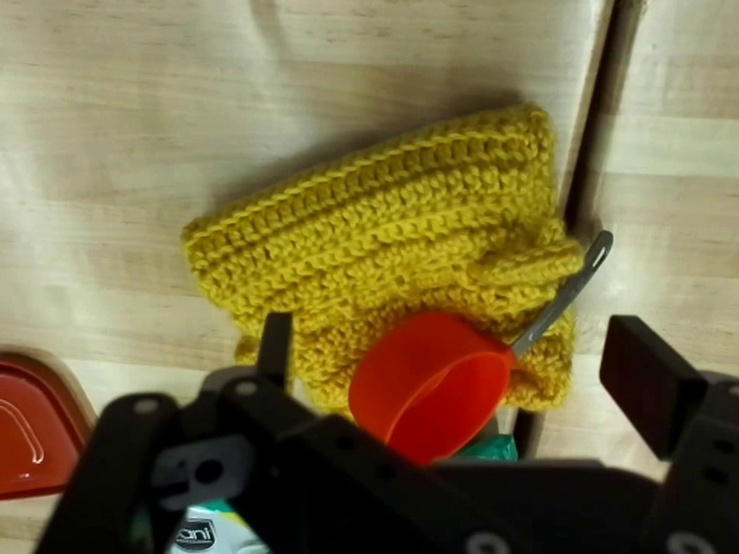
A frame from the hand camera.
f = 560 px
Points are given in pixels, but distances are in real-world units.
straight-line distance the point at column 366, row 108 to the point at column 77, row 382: 25.3 cm
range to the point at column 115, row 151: 28.6 cm
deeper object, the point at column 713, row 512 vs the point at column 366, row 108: the point at column 366, row 108
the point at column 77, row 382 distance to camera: 35.7 cm
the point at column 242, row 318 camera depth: 26.3 cm
